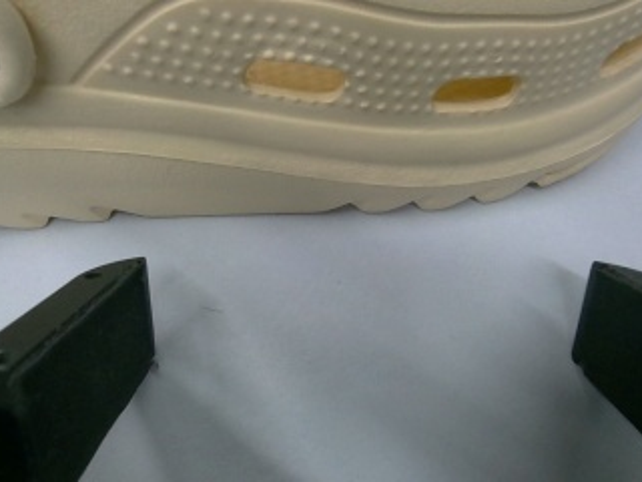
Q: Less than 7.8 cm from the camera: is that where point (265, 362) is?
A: No.
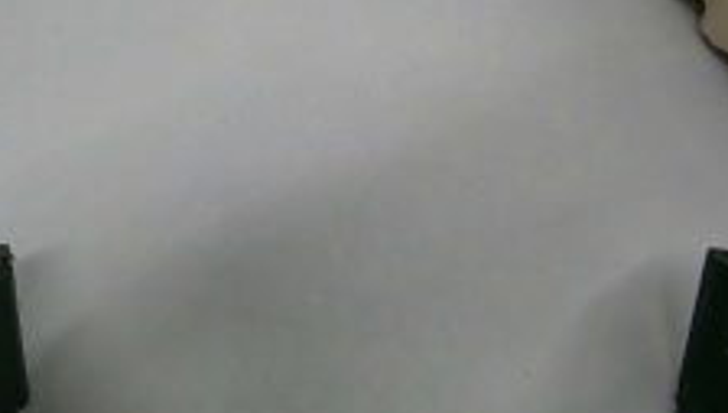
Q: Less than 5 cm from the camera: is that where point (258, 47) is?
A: No.
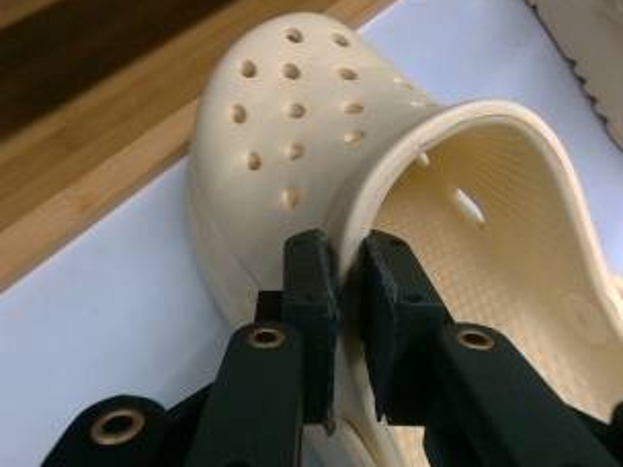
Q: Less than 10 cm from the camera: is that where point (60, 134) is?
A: No.
